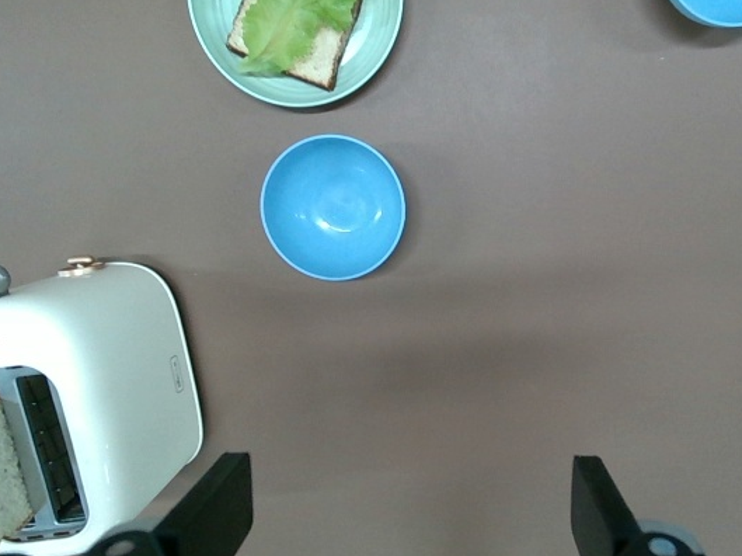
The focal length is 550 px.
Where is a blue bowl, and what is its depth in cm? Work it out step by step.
Location: (334, 209)
Edge pixels: (333, 135), (333, 280)
Apparent span = 280 - 135 = 145 px
True span ≈ 13.6 cm
Distance from the camera = focal length · true span / apparent span = 550 · 13.6 / 145 = 51.6 cm
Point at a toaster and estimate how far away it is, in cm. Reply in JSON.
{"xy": [94, 367], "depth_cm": 43.2}
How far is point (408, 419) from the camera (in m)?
0.598
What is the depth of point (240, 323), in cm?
58.1
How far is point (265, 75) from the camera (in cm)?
52.3
